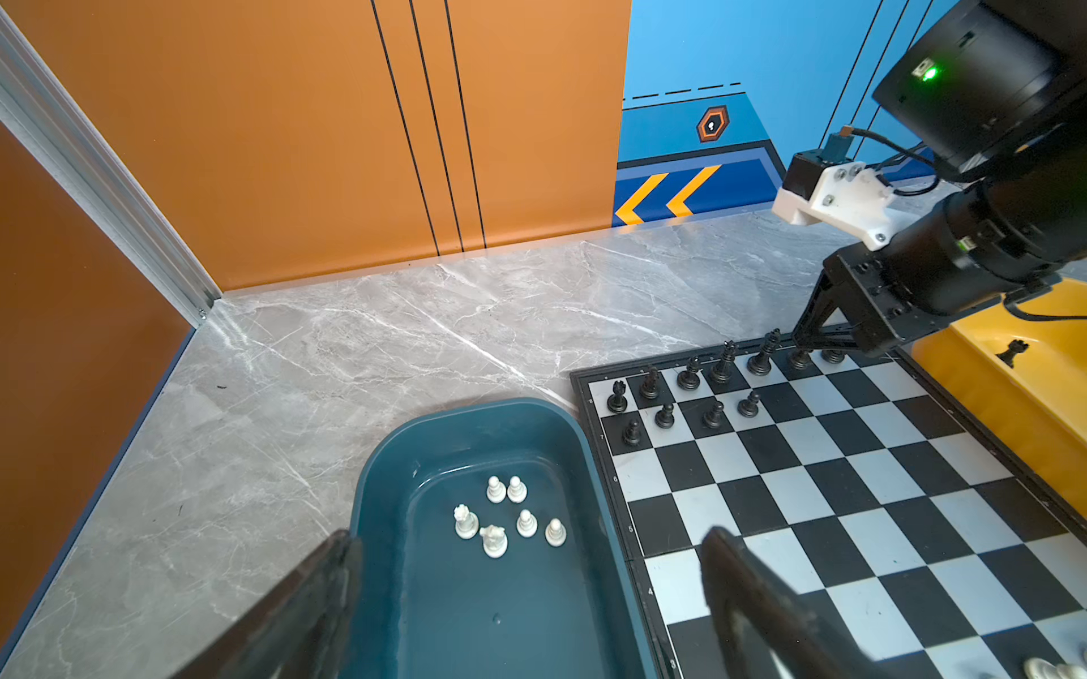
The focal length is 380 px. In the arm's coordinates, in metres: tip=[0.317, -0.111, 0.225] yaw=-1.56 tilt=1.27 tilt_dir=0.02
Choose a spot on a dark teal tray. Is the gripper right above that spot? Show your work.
Dark teal tray: pixel (530, 614)
Where the gripper would land: (541, 673)
Error right in the image ≈ -0.007 m
Error up in the image ≈ 0.029 m
Image right, in the arm's axes = (cos(yaw), sin(yaw)) = (cos(-1.56), sin(-1.56)) = (0.011, -1.000)
Image up, in the arm's axes = (-sin(yaw), cos(yaw)) = (1.000, 0.011)
Move = error right · image right + error up · image up = -0.007 · (0.011, -1.000) + 0.029 · (1.000, 0.011) = (0.029, 0.007) m
Target = tip + move = (0.317, -0.111) + (0.029, 0.007) = (0.346, -0.104) m
Distance to move = √(0.029² + 0.007²) = 0.030 m
Lined up (within 0.02 m)? 0.030 ≥ 0.02, so no
